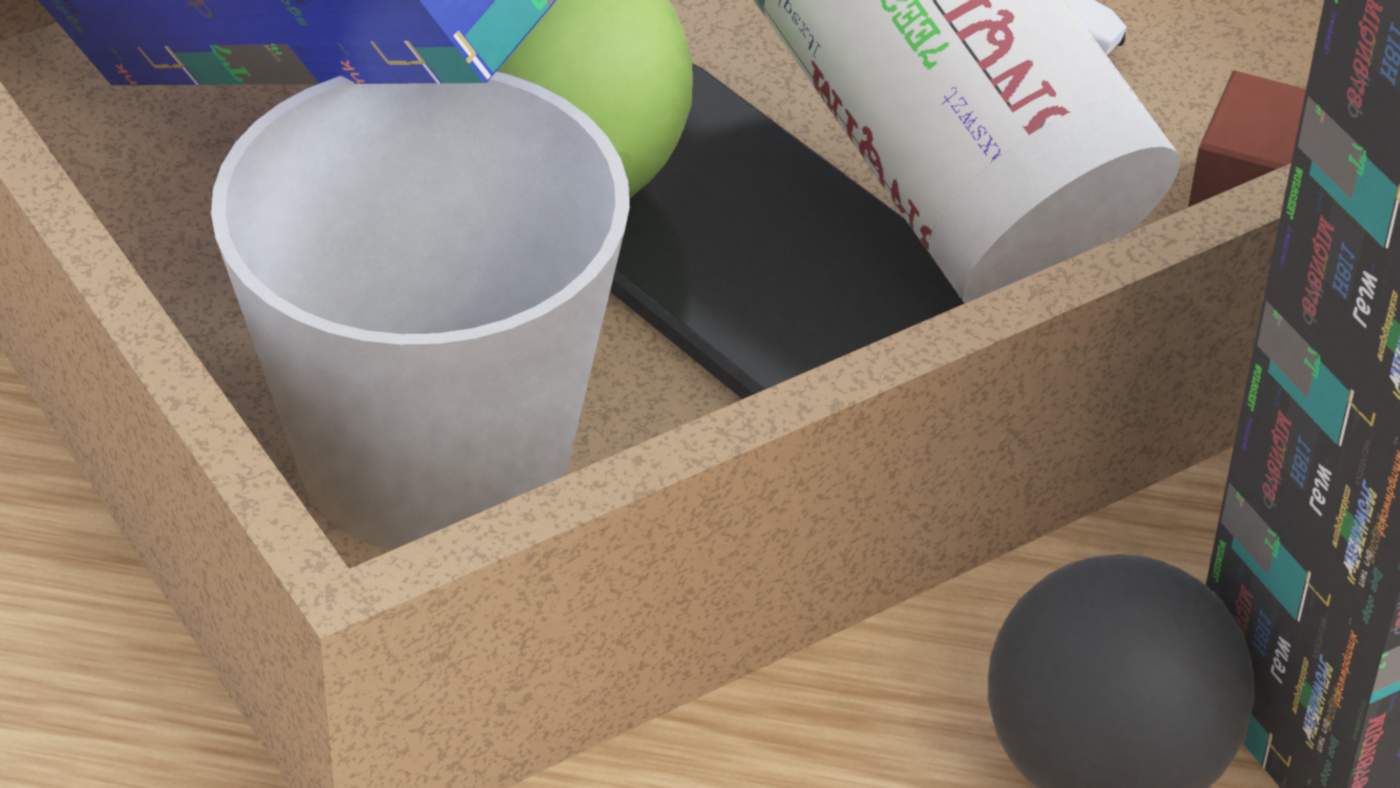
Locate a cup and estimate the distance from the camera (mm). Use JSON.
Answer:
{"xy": [423, 257], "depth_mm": 777}

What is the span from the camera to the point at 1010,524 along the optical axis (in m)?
0.755

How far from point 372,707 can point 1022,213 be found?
19.8 centimetres

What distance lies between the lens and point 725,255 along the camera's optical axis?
815 millimetres

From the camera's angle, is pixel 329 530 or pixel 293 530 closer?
pixel 293 530

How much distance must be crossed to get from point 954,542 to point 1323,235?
151 millimetres

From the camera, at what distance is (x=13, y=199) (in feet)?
2.399

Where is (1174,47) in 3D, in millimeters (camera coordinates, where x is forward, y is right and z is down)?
(889, 129, -94)

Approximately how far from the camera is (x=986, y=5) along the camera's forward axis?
0.771m

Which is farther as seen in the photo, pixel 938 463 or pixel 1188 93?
pixel 1188 93

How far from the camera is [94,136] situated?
853mm

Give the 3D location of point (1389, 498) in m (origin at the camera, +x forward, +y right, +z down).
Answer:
(0.635, 0.134, 0.020)

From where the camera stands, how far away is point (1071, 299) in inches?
28.13

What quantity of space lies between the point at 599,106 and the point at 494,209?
36 millimetres

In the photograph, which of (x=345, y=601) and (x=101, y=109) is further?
(x=101, y=109)

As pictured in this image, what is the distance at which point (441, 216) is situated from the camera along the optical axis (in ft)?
2.528

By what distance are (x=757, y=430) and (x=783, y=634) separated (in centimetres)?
6.7

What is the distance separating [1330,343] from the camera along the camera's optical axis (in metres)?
0.635
